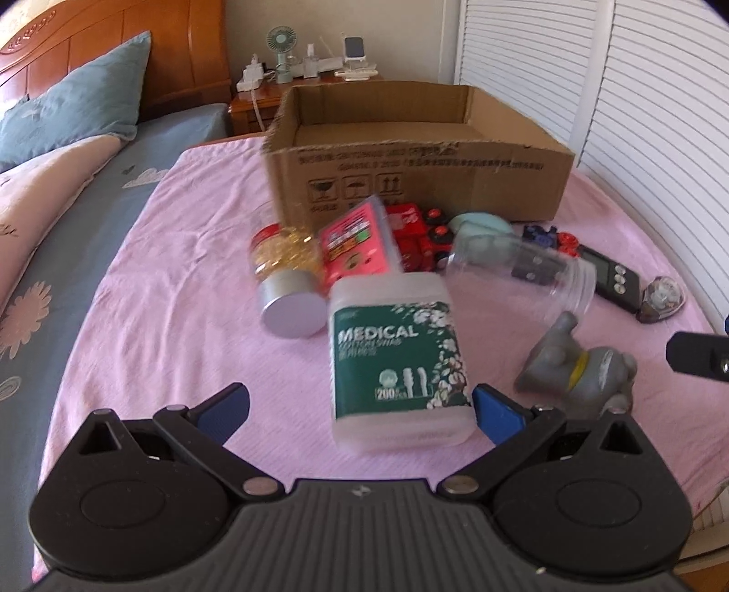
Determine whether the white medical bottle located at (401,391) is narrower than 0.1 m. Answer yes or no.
yes
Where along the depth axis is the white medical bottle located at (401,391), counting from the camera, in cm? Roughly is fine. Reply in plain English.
Looking through the camera, the white medical bottle located at (401,391) is about 13 cm away.
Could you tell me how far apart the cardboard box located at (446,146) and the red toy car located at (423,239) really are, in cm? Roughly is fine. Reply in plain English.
The estimated distance from the red toy car located at (423,239) to the cardboard box located at (446,146) is 7 cm.
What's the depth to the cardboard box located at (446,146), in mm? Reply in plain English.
In this image, the depth of the cardboard box located at (446,146) is roughly 217 mm.
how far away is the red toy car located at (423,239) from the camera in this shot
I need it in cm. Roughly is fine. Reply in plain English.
Seen from the camera, the red toy car located at (423,239) lies at a depth of 23 cm.
